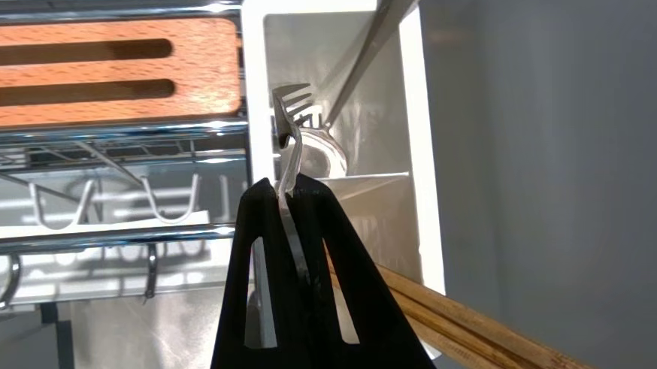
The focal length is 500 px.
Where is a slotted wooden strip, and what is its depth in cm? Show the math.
Position in the image: (89, 72)
Opposite edges: (4, 26), (9, 126)
Span in the image = √((9 - 4)² + (126 - 26)²) = 100 px
True span ≈ 4.0 cm
Distance = focal length × true span / span in the image = 500 × 4.0 / 100 = 20.0 cm
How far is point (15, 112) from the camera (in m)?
0.207
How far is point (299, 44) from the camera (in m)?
0.215
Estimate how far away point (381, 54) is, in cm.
21.1
